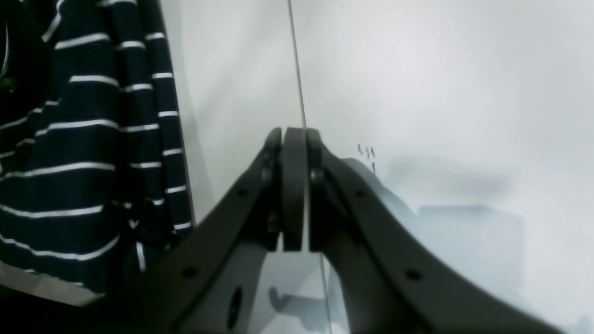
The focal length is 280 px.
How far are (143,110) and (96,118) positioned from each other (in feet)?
0.103

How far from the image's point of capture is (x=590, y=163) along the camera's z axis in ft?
0.380

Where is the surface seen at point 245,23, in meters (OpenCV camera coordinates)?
(-0.032, -0.088, 0.176)

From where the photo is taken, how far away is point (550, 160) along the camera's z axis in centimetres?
12.1

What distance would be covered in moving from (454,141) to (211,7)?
0.167 metres

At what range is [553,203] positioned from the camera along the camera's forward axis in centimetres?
12.2

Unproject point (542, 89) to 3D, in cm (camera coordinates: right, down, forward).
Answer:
(10.5, -3.3, 12.0)

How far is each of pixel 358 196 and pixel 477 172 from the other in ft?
0.282

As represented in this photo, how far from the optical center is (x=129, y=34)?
0.204 metres

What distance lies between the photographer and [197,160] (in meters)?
0.203

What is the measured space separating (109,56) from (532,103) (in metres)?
0.255

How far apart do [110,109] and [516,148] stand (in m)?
0.248

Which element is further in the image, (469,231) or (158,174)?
(158,174)

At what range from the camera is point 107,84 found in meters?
0.202

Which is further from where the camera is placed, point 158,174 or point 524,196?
point 158,174

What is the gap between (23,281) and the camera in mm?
340

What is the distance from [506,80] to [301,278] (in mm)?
151

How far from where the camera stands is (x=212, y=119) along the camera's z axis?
19.4cm

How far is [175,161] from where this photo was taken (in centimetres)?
20.7

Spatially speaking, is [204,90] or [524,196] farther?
[204,90]

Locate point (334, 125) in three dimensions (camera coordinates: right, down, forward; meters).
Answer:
(0.021, -0.023, 0.158)
